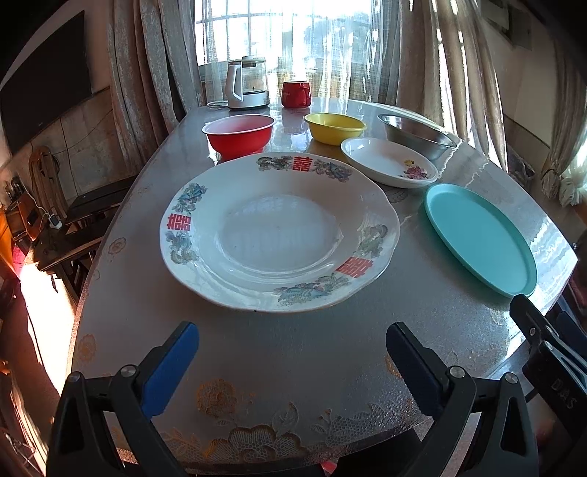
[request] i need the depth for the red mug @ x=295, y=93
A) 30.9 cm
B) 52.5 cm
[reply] B
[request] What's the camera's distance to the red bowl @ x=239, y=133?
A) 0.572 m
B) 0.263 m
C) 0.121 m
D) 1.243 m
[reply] B
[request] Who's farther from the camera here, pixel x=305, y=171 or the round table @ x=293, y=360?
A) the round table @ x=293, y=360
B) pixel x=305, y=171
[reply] B
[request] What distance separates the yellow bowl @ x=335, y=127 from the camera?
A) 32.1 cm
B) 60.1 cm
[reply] A
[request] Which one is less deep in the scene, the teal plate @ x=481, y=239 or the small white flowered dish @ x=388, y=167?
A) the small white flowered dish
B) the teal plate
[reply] B
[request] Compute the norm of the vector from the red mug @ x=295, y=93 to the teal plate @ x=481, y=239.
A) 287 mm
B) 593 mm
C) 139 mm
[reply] B
